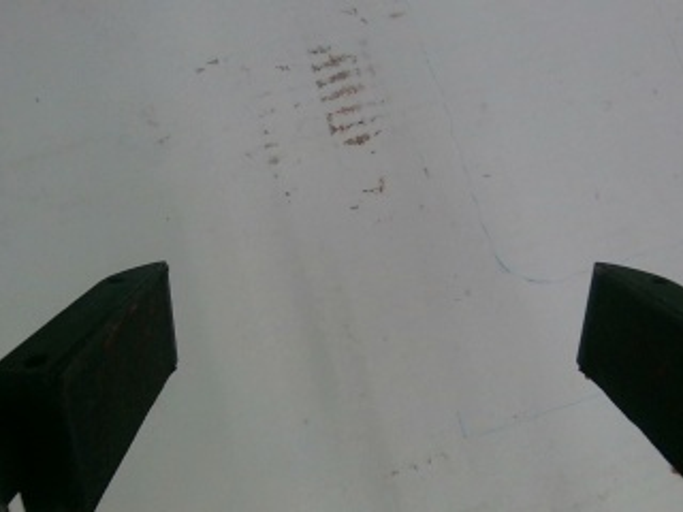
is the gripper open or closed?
open
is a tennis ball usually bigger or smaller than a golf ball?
a tennis ball is bigger than a golf ball.
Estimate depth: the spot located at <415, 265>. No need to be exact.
28 centimetres
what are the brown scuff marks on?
they're on the pale, whitish surface.
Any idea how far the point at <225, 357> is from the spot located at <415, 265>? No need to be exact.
12 centimetres
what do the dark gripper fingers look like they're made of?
maybe hard plastic or metal
